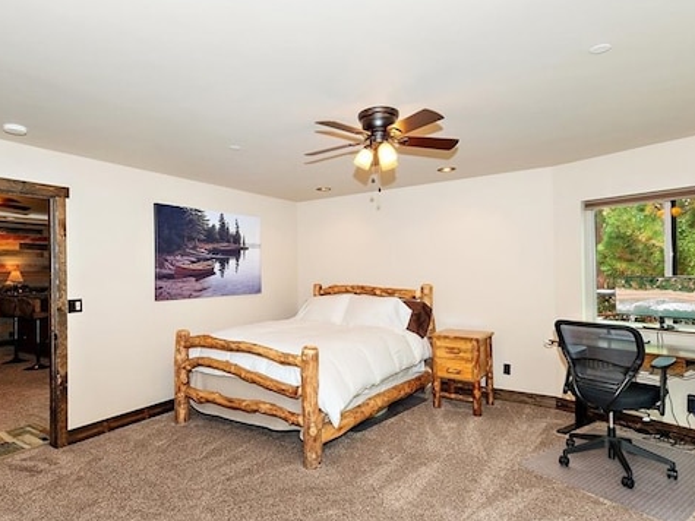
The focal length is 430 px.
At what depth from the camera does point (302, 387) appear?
3.17 metres

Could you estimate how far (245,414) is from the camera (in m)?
3.70

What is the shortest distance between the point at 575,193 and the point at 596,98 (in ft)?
5.68

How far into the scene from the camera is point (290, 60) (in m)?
2.11

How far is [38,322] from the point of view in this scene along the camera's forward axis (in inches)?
245

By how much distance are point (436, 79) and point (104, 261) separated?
126 inches

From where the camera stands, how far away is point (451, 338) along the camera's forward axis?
438cm

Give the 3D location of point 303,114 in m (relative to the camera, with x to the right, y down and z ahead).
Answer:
(-0.29, -0.94, 2.82)

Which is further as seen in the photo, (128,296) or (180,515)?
(128,296)

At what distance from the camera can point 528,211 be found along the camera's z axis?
180 inches

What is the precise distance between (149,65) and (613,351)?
3338 millimetres

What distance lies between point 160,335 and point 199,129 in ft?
7.52

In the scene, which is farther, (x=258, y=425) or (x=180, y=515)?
(x=258, y=425)

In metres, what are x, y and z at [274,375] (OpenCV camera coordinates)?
(-0.60, 0.93, 3.41)

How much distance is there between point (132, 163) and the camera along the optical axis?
12.8 feet

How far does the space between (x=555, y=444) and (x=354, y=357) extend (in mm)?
1734

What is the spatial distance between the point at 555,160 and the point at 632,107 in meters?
1.30

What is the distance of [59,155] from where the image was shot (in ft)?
11.5

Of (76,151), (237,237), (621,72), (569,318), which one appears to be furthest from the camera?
(237,237)

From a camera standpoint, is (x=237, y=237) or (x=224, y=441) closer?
(x=224, y=441)

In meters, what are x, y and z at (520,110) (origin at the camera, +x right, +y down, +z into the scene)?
(1.10, -0.96, 2.89)

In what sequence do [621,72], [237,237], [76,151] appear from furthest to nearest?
[237,237] → [76,151] → [621,72]

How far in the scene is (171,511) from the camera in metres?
2.45
